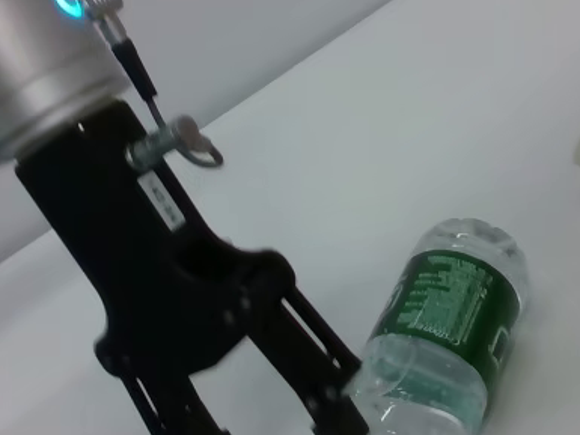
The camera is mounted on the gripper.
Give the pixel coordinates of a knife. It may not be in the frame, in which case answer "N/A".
N/A
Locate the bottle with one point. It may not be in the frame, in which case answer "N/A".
(440, 395)
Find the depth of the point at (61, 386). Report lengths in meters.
0.628
